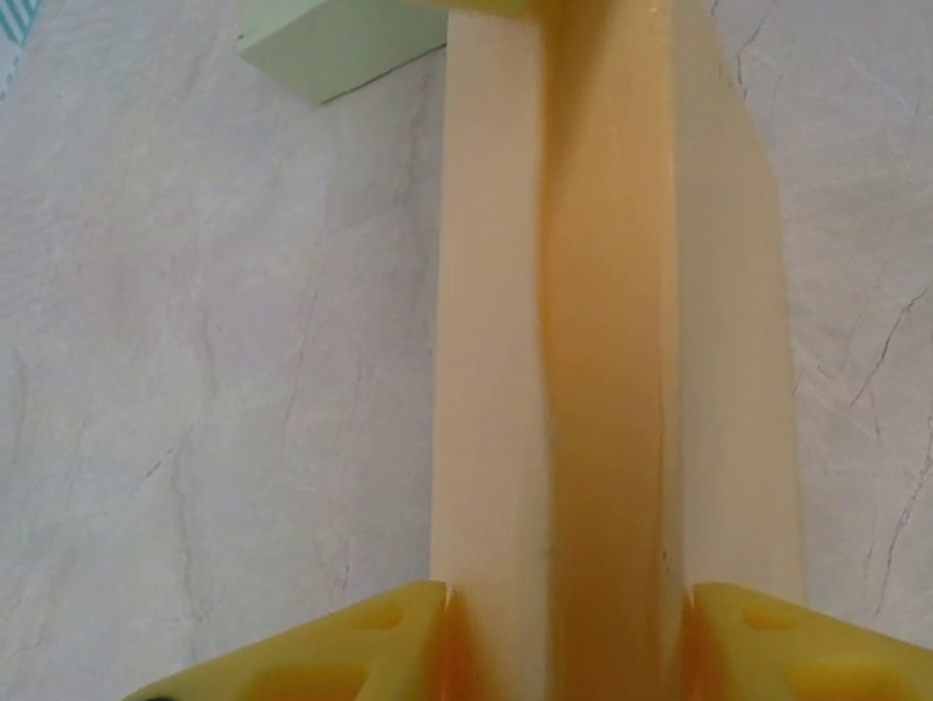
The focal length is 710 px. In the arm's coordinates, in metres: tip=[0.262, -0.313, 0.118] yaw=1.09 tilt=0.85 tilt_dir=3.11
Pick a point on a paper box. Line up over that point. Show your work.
Paper box: pixel (613, 372)
Where the gripper would land: (572, 623)
Error right in the picture: about 0.008 m
Error up in the picture: about 0.032 m
Picture right, in the arm's axes = (cos(yaw), sin(yaw)) = (cos(1.09), sin(1.09)) = (0.462, 0.887)
Picture up, in the arm's axes = (-sin(yaw), cos(yaw)) = (-0.887, 0.462)
Move = error right * picture right + error up * picture up = 0.008 * (0.462, 0.887) + 0.032 * (-0.887, 0.462) = (-0.025, 0.022) m
Goal = tip + move = (0.262, -0.313) + (-0.025, 0.022) = (0.237, -0.291) m
Length of the move = sqrt((-0.025)^2 + 0.022^2) = 0.033 m
Already lined up (within 0.02 m)? 0.033 >= 0.02, so no
